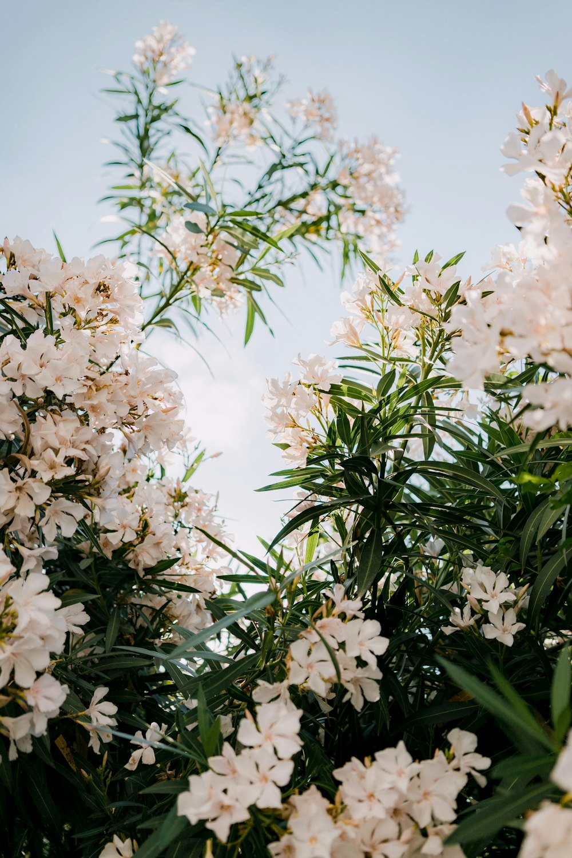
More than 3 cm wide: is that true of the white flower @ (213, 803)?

yes

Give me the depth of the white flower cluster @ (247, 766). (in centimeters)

58.9 cm

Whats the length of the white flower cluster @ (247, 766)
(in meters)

0.123 m

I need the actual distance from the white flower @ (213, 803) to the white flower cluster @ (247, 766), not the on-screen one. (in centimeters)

3.7 cm

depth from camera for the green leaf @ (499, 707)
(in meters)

0.537 m

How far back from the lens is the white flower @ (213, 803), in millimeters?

580 mm

